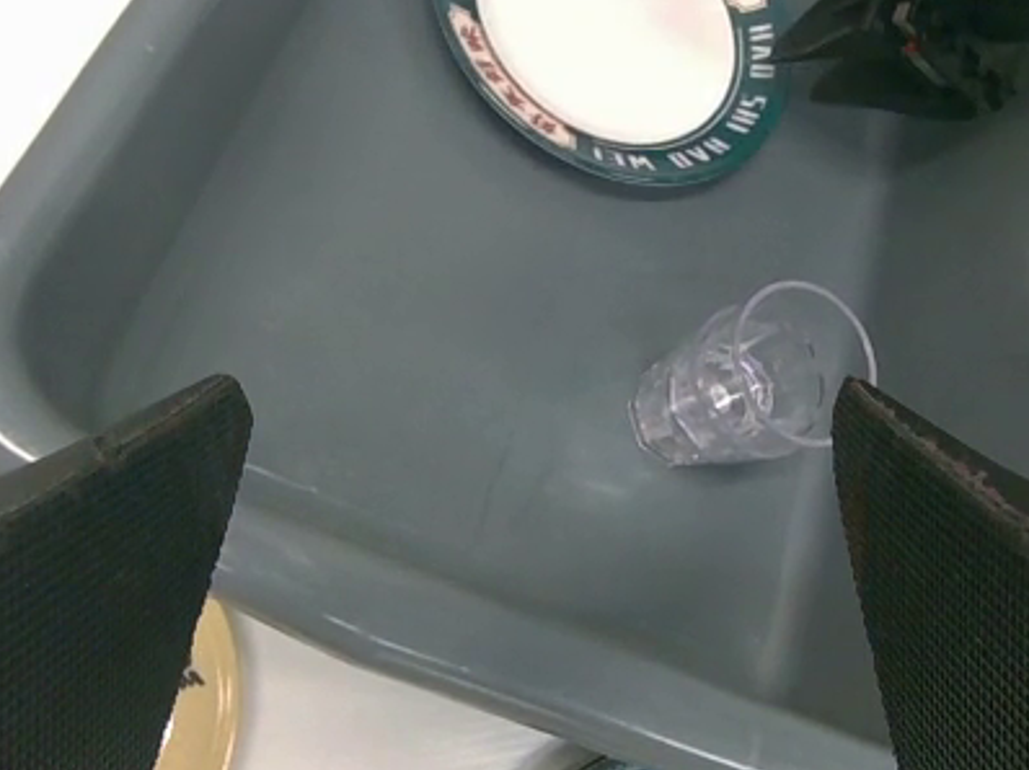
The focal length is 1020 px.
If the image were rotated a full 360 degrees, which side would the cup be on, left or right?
right
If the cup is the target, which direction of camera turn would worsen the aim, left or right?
left
